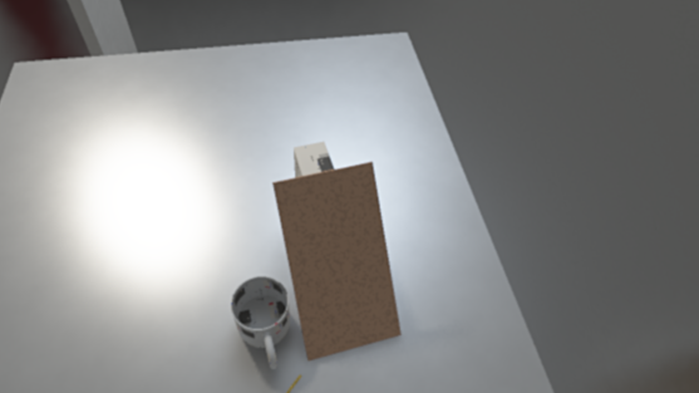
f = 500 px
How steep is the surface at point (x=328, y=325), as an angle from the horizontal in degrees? Approx. 47 deg
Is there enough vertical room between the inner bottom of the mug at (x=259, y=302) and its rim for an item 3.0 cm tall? Yes
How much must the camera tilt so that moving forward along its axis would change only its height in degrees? Approx. 36 deg
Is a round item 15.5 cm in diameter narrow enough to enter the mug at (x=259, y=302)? No
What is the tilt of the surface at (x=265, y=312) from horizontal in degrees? Approx. 0 deg
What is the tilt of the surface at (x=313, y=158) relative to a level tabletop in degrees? Approx. 0 deg
